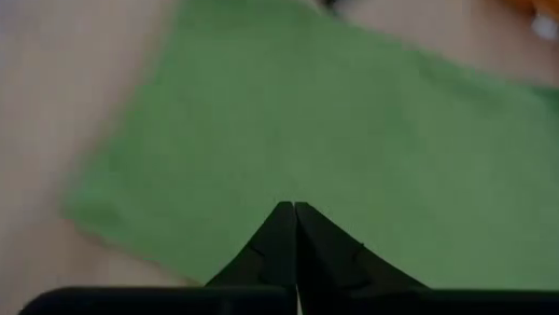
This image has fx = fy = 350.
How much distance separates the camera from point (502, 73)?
~25.1 centimeters

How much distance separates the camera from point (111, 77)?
~18.7 centimeters

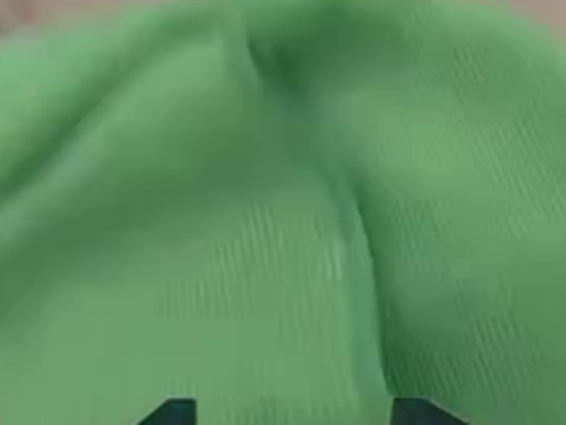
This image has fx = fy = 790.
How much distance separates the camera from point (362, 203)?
~19.6 centimeters

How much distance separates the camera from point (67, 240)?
~22.0 centimeters

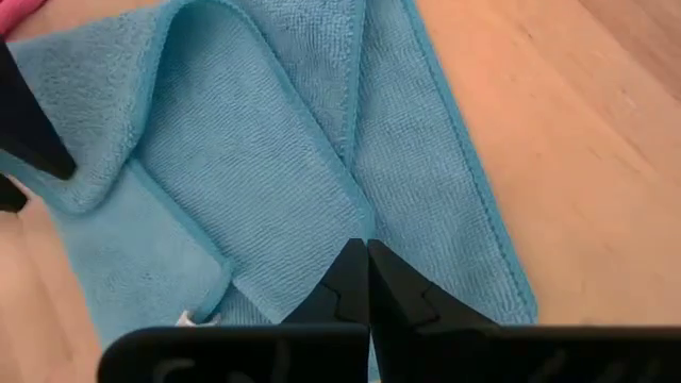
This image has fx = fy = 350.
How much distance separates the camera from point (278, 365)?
~3.6 centimeters

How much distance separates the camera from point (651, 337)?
~3.6 centimeters

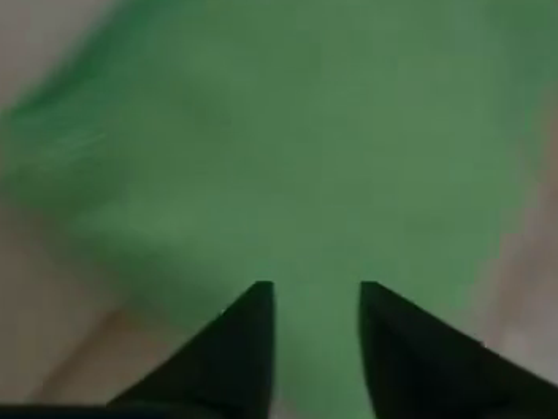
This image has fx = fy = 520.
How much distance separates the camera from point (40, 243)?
~11.9 centimeters

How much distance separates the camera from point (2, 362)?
~11.3 centimeters

